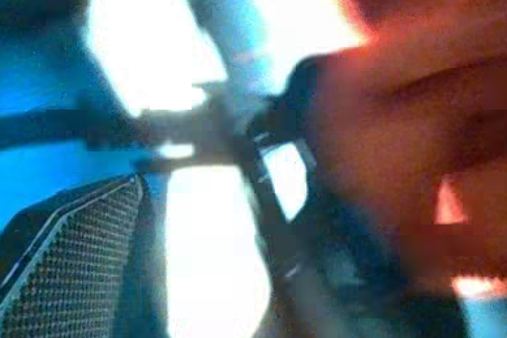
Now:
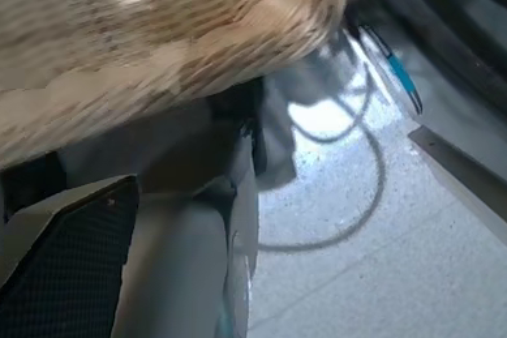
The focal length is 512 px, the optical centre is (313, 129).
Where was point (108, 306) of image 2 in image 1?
on the gripper
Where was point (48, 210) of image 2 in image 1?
on the gripper
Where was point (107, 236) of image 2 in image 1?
on the gripper
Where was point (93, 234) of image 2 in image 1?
on the gripper
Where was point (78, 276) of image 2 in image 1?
on the gripper
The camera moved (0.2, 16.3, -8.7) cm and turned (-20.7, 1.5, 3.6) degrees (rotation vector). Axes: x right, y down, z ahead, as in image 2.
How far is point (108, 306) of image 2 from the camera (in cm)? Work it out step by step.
Same point in image 1: it moves with the camera, so can't triangulate
Depth by eye: about 8.9 cm
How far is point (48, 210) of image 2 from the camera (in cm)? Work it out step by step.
Same point in image 1: it moves with the camera, so can't triangulate
Depth by eye: about 7.8 cm
